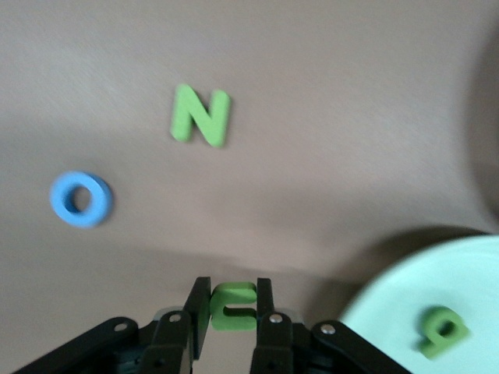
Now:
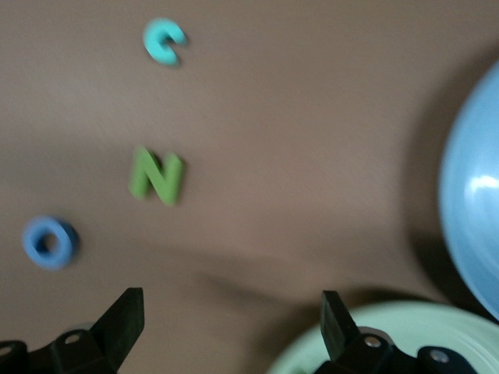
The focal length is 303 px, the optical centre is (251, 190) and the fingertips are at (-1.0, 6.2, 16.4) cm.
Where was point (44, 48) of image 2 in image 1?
out of view
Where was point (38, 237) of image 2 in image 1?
[69, 194]
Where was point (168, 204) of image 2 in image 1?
[215, 144]
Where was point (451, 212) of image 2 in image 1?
out of view
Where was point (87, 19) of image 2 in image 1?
out of view
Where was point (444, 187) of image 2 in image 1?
out of view
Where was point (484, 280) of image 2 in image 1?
out of view
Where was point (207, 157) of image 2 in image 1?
[257, 93]
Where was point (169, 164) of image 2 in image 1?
[216, 102]
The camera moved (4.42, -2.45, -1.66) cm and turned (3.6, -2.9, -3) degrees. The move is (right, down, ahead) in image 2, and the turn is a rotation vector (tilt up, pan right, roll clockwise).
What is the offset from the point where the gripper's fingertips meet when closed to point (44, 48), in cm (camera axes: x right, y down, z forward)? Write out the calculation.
Same point in image 1: out of view, so can't triangulate
Estimated depth ≈ 20.3 cm
Right of the camera ≈ -14.1 cm
Down from the camera ≈ -9.6 cm
From the fingertips = (right, down, depth) - fingertips = (-14.1, -9.6, 20.3) - (-1.0, 6.2, 16.4) = (-13.1, -15.8, 3.9) cm
If I closed now, would that point be between the fingertips? no
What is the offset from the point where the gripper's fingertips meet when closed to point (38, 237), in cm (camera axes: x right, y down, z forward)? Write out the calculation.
Same point in image 1: (69, 194)
Lens distortion: small
With the camera's turn undone = (69, 194) rotated by (-3.6, 2.9, 3) degrees = (89, 204)
Parallax in x = 89 - 38 = 51 px
Pixels from centre = 89 - 251 = -162 px
Depth = (focal length × move right - pixels from centre × move ahead) / parallax = (303 × 4.42 - (-162) × (-1.66)) / 51 = (1339.26 - 268.92) / 51 = 1070.34 / 51 = 21.0 cm
Right of the camera ≈ -15.0 cm
Down from the camera ≈ 3.3 cm
From the fingertips = (right, down, depth) - fingertips = (-15.0, 3.3, 21.0) - (-1.0, 6.2, 16.4) = (-14.0, -2.9, 4.6) cm
If I closed now, would that point be between the fingertips? no
